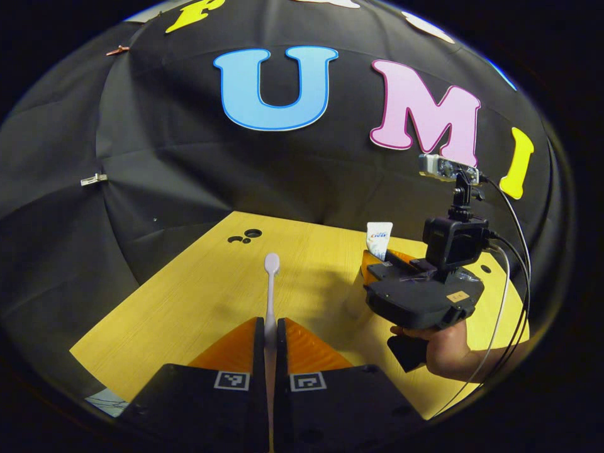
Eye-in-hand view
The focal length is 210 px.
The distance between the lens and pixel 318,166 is 0.54m.
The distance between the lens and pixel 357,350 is 0.27m.
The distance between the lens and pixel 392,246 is 0.59m.
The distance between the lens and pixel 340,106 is 0.43m.
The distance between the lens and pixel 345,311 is 0.35m.
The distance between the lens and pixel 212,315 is 0.30m.
